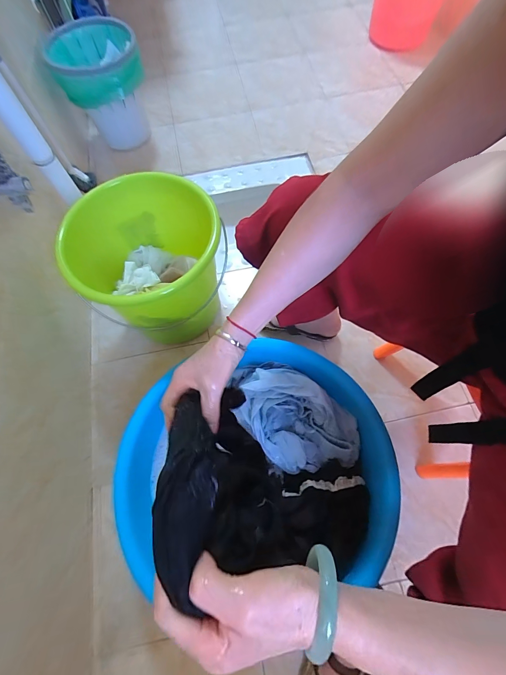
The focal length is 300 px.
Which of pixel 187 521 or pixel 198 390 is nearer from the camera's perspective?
pixel 187 521

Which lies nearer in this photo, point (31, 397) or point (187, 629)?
point (187, 629)

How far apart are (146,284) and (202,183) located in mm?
573

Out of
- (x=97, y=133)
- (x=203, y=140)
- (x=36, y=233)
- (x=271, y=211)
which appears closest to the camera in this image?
(x=271, y=211)

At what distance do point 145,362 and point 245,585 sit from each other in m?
0.682

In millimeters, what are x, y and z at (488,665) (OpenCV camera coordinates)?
(144, 200, 184)

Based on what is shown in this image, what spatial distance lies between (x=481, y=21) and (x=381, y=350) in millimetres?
665

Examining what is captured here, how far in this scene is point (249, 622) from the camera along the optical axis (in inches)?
7.32

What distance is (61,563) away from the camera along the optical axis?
554 millimetres

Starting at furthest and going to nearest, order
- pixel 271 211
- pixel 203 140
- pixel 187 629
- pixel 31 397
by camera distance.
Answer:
pixel 203 140, pixel 31 397, pixel 271 211, pixel 187 629

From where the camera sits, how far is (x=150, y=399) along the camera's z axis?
603 millimetres

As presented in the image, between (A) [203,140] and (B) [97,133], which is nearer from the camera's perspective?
(B) [97,133]

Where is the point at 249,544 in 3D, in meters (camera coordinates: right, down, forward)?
(-0.003, 0.165, 0.240)

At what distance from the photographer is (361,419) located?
1.977 ft

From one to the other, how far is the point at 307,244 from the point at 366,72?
1.342 m

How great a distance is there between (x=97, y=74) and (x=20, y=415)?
2.905ft

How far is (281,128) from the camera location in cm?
115.4

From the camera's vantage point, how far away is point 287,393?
581 millimetres

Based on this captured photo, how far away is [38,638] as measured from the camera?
0.485 m

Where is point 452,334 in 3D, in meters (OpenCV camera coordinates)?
(0.305, -0.005, 0.461)

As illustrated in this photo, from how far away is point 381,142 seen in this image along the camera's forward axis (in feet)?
0.879

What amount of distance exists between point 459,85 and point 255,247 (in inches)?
11.00

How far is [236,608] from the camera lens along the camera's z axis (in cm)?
19.0
